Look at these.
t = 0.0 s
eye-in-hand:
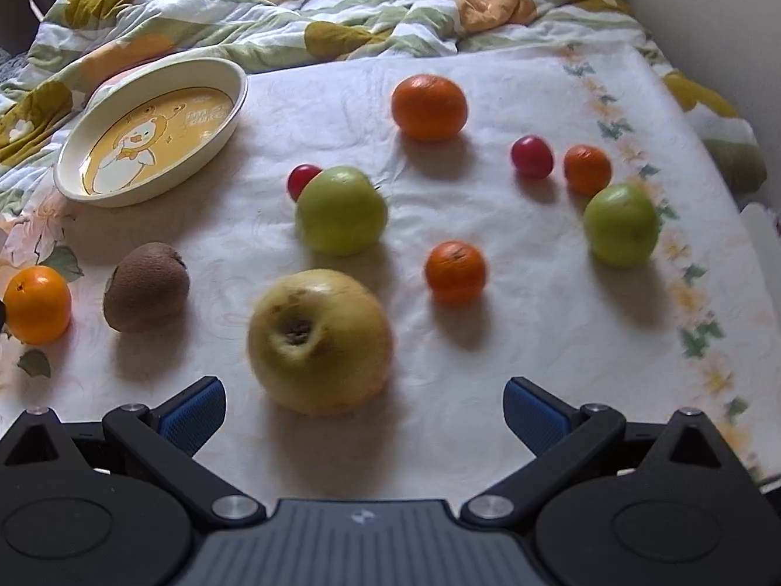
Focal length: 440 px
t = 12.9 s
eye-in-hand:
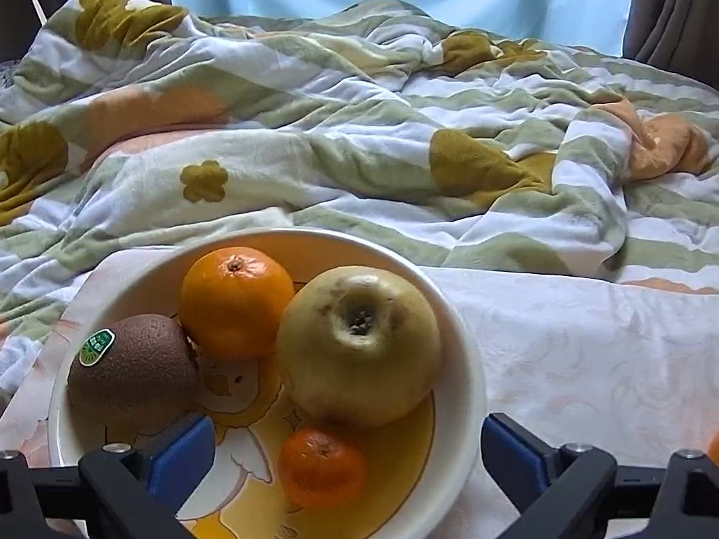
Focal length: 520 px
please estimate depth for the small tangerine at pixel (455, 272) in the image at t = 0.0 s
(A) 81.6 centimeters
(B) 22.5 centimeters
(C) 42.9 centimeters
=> B
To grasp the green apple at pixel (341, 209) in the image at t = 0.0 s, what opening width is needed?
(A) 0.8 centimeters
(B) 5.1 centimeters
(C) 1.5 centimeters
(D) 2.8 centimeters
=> B
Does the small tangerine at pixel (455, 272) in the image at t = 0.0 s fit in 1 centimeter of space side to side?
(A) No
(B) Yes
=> A
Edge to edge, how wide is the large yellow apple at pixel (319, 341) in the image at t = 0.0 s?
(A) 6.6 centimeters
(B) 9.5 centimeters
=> A
